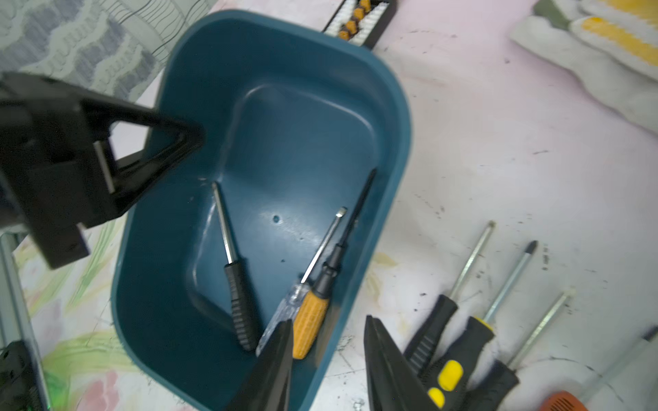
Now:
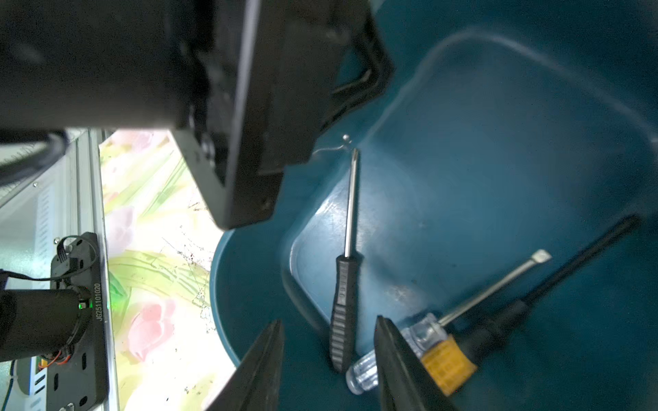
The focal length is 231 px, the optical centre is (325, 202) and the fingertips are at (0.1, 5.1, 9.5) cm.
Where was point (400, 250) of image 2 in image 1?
[268, 243]
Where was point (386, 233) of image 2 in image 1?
[255, 235]
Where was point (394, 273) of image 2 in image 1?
[269, 261]
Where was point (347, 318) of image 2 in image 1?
[241, 307]
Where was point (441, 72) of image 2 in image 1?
[249, 115]
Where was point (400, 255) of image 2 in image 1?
[269, 247]
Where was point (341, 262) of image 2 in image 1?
[226, 268]
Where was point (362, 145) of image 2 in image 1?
[217, 177]
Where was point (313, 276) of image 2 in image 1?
[218, 288]
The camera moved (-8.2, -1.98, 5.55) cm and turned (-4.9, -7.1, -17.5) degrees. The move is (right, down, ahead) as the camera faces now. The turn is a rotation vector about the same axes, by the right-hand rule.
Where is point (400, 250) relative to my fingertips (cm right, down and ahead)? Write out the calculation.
Same point in image 1: (268, 243)
Lens distortion: small
With the camera's turn undone = (268, 243) rotated by (4.9, 7.1, 17.5) degrees = (291, 208)
Parallax in x = 291 - 400 = -109 px
Pixels from centre = 291 - 325 = -34 px
Depth = (focal length * move right - pixels from centre * move ahead) / parallax = (231 * (-8.2) - (-34) * 5.55) / (-109) = (-1894.2 - (-188.7)) / (-109) = -1705.5 / (-109) = 15.6 cm
Right of the camera: about 5.1 cm
Down from the camera: about 3.0 cm
Offset = (right, down, depth) - fingertips = (5.1, 3.0, 15.6) - (0.1, 5.1, 9.5) = (5.0, -2.1, 6.1) cm
Between the fingers? no
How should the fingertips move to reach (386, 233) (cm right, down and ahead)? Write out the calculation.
Same point in image 1: (255, 235)
Lens distortion: small
With the camera's turn undone = (255, 235) rotated by (4.9, 7.1, 17.5) degrees = (282, 197)
Parallax in x = 282 - 386 = -104 px
Pixels from centre = 282 - 325 = -43 px
Depth = (focal length * move right - pixels from centre * move ahead) / parallax = (231 * (-8.2) - (-43) * 5.55) / (-104) = (-1894.2 - (-238.65)) / (-104) = -1655.55 / (-104) = 15.9 cm
Right of the camera = (x - centre x) * depth / focal length = (386 - 325) * 15.9 / 231 = 4.2 cm
Down from the camera = (y - centre y) * depth / focal length = (233 - 202) * 15.9 / 231 = 2.1 cm
Offset = (right, down, depth) - fingertips = (4.2, 2.1, 15.9) - (0.1, 5.1, 9.5) = (4.1, -3.0, 6.4) cm
Between the fingers? no
